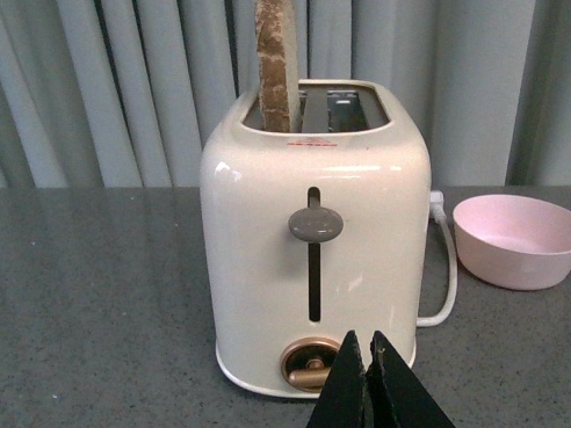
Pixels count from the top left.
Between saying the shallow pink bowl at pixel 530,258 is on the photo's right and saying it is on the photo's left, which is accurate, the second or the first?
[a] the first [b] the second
a
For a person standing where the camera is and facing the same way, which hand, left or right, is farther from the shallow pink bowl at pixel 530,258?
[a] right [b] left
b
